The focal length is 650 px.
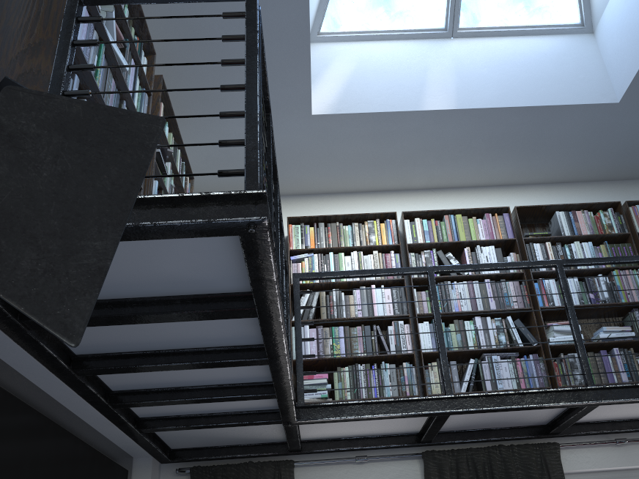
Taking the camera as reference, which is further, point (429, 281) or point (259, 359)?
point (429, 281)

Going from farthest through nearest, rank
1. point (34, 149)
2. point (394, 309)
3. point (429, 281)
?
point (394, 309), point (429, 281), point (34, 149)

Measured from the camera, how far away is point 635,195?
5.47 metres

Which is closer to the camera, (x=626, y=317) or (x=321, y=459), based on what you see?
(x=321, y=459)

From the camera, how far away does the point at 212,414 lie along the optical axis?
3659 mm

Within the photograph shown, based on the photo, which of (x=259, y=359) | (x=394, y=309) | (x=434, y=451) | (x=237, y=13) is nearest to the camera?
(x=237, y=13)

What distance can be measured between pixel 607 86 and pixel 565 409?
2.34 meters

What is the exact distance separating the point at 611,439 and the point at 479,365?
1.06 metres

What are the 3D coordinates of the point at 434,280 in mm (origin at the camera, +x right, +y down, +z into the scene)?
(721, 255, 4066)

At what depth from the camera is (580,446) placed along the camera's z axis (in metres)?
4.48

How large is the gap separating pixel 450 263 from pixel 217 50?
230 cm

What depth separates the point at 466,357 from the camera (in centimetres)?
465

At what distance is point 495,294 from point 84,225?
4559 millimetres

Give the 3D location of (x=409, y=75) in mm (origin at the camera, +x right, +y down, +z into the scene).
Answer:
(662, -1213, 4741)

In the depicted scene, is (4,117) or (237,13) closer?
(4,117)

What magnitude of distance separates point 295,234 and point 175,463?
1823 mm

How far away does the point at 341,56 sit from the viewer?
4.83 m

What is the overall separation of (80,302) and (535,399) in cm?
368

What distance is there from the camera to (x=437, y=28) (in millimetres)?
4919

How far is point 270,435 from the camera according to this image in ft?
13.9

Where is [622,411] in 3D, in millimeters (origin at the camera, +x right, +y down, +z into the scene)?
(2001, 1134, 4259)

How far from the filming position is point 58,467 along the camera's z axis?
9.81 ft

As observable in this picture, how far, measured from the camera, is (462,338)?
459 cm
